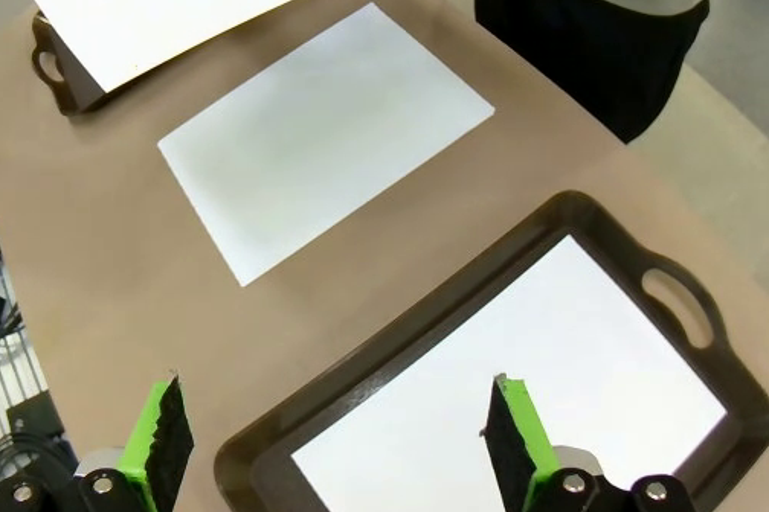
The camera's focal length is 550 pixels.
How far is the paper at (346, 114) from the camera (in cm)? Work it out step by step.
Real span ~ 29.5 cm
Edges: (199, 215), (432, 56)
Apparent span = sqrt((432 - 199)**2 + (215 - 56)**2) = 282 px
Distance = focal length * real span / apparent span = 550 * 29.5 / 282 = 57.5 cm
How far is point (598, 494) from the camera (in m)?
0.089
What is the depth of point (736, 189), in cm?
130.0
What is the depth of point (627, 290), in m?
0.416
